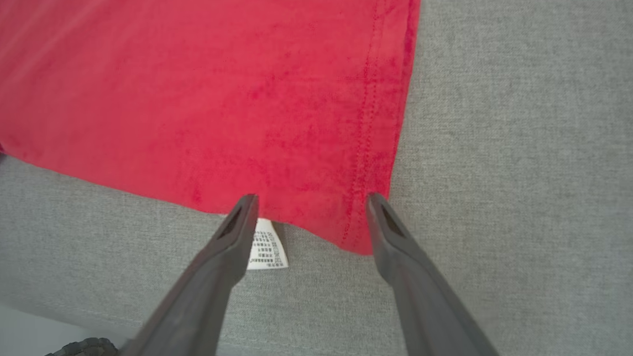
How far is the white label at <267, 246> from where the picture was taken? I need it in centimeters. 13.2 cm.
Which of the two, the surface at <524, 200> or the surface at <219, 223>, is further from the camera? The surface at <219, 223>.
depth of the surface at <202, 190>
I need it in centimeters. 14.6 cm.
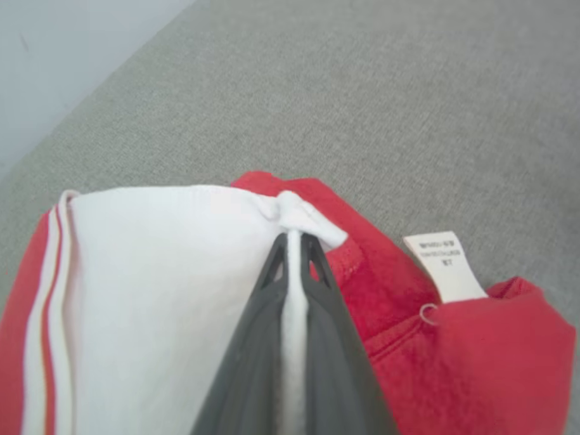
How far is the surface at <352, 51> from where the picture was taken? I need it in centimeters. 21.4 cm.
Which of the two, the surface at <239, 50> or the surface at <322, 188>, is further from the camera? The surface at <239, 50>.
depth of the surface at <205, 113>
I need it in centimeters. 21.0 cm.
